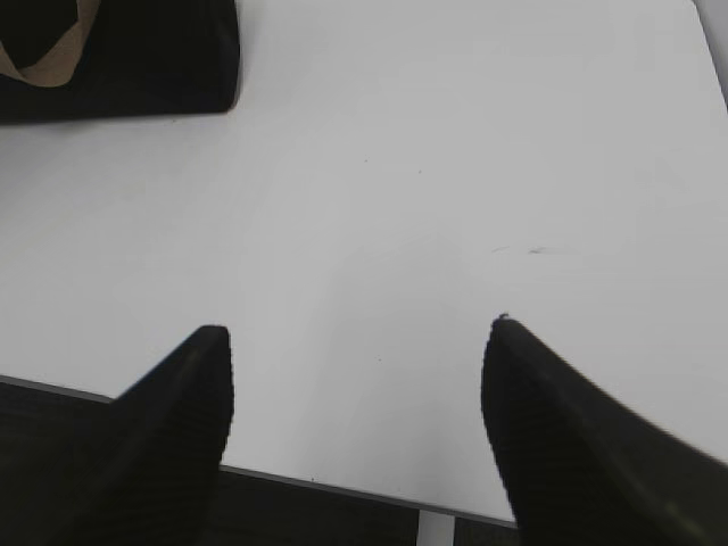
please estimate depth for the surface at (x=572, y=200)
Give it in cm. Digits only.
41.2
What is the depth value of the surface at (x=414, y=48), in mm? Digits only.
484
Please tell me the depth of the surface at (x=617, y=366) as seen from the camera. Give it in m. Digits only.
0.349
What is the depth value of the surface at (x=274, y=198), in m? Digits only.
0.395
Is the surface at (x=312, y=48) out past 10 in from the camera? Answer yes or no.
yes
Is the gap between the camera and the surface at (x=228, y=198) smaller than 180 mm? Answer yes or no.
no
